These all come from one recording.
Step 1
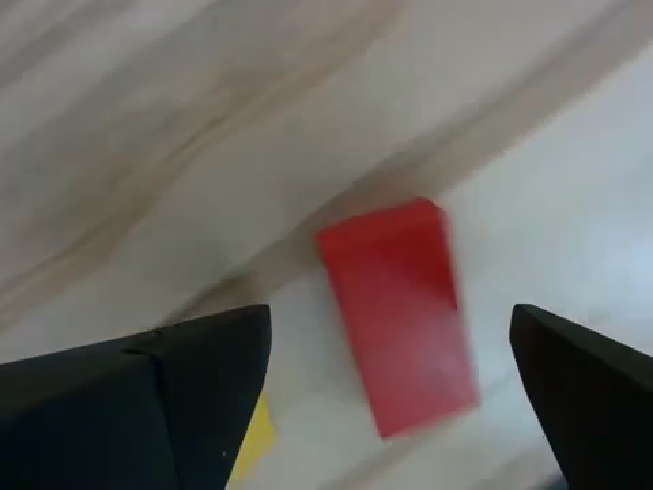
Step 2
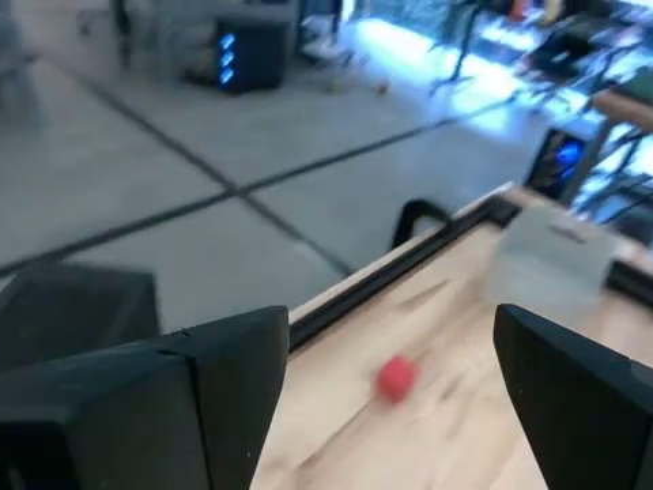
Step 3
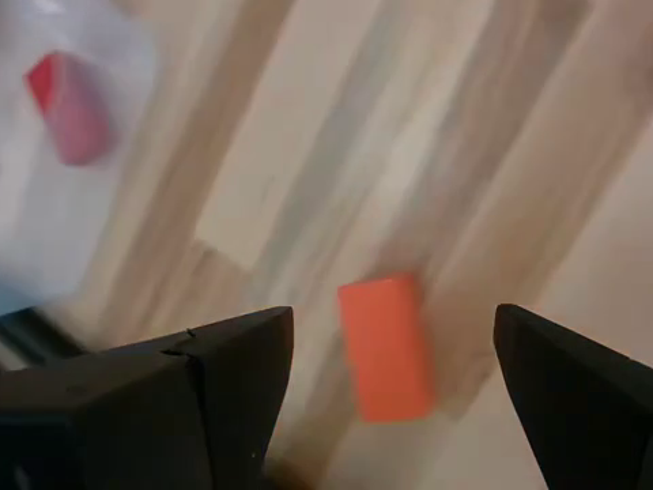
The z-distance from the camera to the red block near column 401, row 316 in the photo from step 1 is 5 inches.
